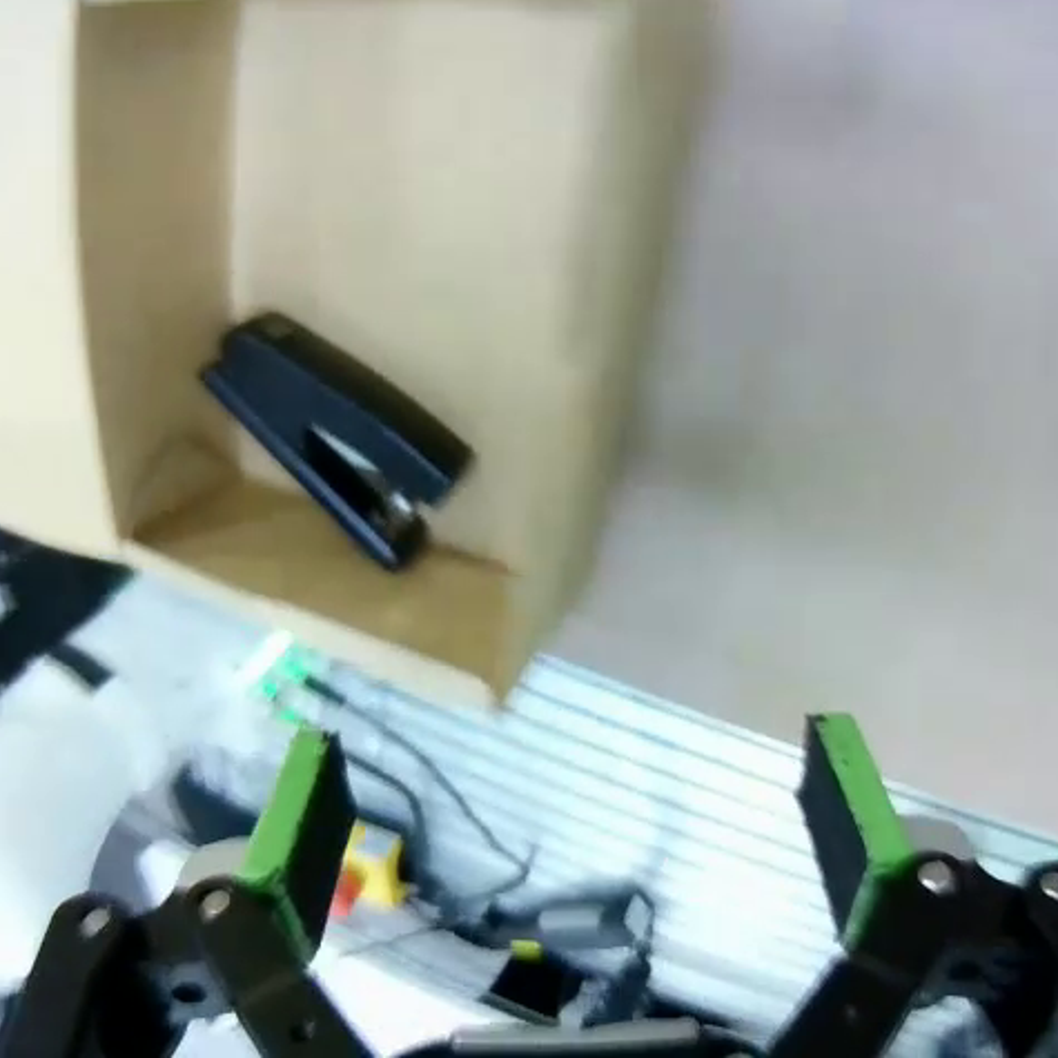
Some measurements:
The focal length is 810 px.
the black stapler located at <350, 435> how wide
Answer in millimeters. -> Close to 55 mm.
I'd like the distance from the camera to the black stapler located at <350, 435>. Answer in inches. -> It's roughly 12.3 in from the lens.
